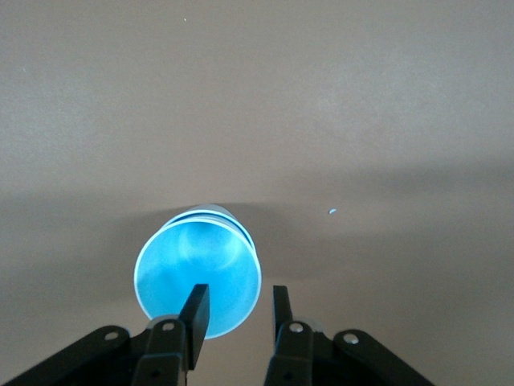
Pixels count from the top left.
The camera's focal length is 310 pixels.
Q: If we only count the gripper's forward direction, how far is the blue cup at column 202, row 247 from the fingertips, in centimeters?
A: 12.4 centimeters
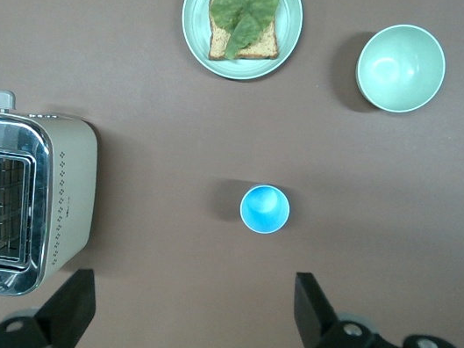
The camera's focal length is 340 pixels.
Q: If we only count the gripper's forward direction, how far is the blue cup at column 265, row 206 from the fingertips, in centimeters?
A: 43.3 centimeters
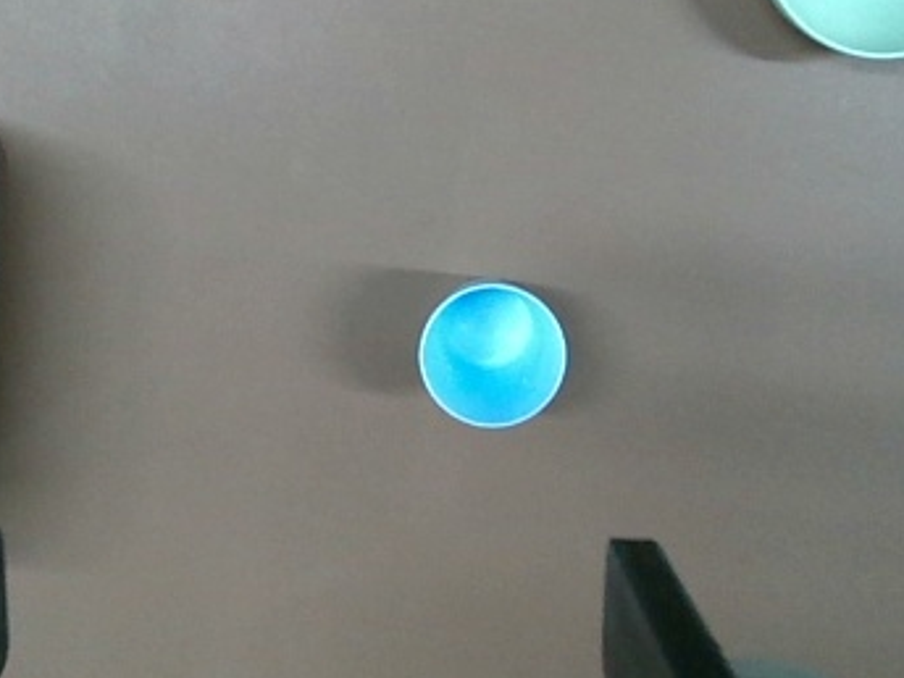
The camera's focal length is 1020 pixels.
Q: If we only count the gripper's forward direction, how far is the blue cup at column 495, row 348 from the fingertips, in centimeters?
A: 43.5 centimeters
